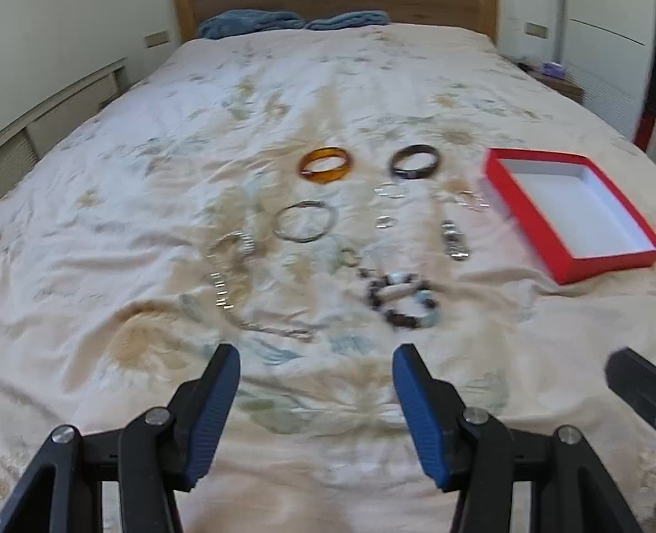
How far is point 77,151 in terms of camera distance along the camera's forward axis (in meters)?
0.638

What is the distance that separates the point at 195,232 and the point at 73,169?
1.625 ft

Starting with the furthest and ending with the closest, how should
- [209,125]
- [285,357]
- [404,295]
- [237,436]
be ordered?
[209,125]
[404,295]
[285,357]
[237,436]

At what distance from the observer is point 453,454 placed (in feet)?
0.217

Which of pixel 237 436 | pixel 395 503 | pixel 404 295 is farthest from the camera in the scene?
pixel 404 295

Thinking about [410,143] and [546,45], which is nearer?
[410,143]

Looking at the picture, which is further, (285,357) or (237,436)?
(285,357)

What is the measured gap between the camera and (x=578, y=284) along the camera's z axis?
27.8cm

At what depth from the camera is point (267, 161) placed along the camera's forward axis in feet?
1.415

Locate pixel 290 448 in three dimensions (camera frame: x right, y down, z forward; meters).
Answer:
(-0.023, 0.115, 0.190)

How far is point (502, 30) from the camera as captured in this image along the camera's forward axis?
1494 mm

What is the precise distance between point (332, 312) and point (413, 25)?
61.29 inches

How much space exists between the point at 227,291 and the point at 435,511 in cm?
24.5

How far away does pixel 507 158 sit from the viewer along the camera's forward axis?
40.4cm

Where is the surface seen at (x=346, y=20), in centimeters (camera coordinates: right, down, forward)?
(9.5, -113.2, 125.7)

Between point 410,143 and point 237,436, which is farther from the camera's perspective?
point 410,143

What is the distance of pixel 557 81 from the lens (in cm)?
138.2

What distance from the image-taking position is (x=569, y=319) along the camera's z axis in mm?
253

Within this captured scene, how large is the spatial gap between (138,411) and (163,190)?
320 mm

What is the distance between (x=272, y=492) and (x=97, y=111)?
2143 mm

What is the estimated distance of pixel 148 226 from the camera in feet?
1.115

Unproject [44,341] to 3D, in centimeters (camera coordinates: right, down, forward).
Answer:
(-28.3, 7.7, 24.3)

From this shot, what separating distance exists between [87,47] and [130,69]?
467 millimetres
